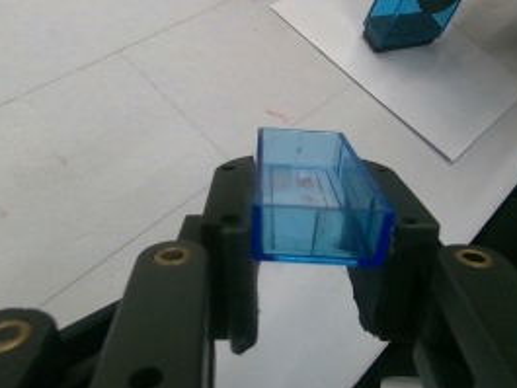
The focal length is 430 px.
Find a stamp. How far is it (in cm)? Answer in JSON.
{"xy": [402, 22], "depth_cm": 25.0}
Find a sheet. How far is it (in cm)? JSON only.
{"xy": [443, 82], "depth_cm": 26.9}
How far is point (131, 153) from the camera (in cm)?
19.9
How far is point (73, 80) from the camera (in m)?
0.210
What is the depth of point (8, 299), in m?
0.160
